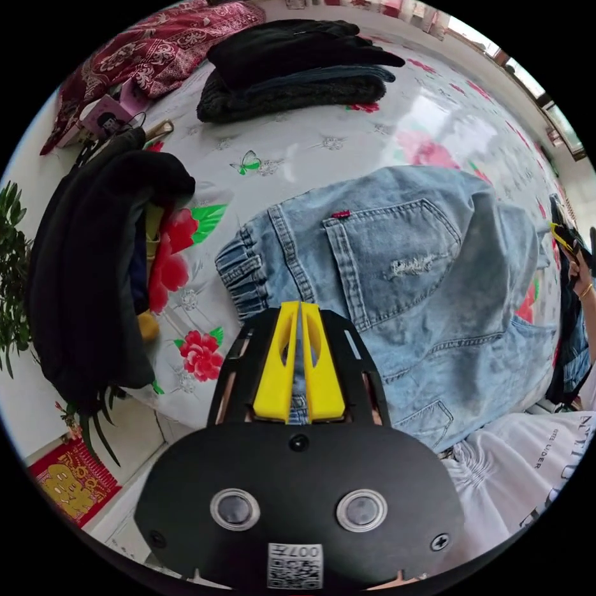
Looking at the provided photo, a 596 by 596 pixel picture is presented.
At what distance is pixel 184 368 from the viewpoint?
0.994 feet

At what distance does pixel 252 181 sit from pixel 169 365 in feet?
1.332

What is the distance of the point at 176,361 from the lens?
11.98 inches

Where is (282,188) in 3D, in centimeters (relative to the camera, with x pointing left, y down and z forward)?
(3.0, -19.9, 29.1)

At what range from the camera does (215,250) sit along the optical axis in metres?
0.297

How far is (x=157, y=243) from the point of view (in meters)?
0.283

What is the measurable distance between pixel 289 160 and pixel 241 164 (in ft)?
0.323

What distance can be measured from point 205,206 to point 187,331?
0.800ft

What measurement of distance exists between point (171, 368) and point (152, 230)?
0.283 m

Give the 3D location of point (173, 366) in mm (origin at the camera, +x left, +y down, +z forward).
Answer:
(263, 141, 304)

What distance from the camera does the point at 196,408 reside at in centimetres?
30.1

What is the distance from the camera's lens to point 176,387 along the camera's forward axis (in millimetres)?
303

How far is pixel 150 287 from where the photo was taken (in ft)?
1.006

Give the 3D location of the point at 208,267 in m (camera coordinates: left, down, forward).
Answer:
(0.163, -0.056, 0.299)

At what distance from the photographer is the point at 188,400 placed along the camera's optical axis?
0.301m

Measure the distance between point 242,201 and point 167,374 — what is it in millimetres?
385

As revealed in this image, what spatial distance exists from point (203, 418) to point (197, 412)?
0.73 inches

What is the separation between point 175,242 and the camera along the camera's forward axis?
0.987ft
